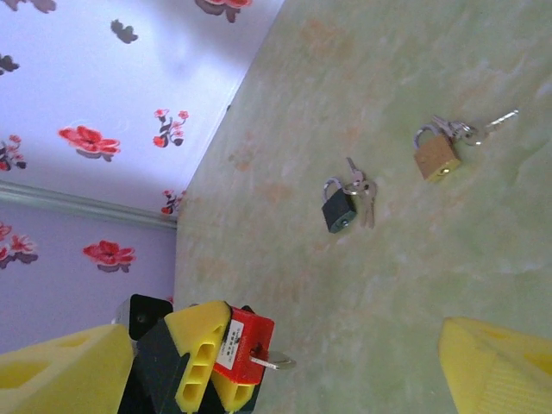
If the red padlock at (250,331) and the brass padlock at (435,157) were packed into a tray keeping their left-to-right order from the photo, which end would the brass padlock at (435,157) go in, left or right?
right
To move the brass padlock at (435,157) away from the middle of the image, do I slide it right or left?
right
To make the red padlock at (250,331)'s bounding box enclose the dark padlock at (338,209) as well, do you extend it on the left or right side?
right
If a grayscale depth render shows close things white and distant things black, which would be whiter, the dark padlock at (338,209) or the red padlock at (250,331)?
the red padlock
